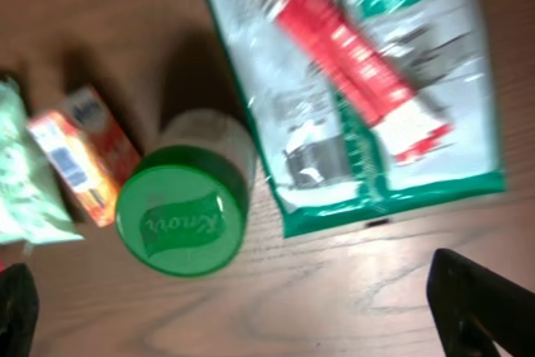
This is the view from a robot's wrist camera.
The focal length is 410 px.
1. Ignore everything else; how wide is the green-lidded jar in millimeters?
Roughly 59 mm.
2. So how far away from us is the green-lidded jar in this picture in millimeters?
Depth: 197 mm.
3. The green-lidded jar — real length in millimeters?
96 mm, roughly.
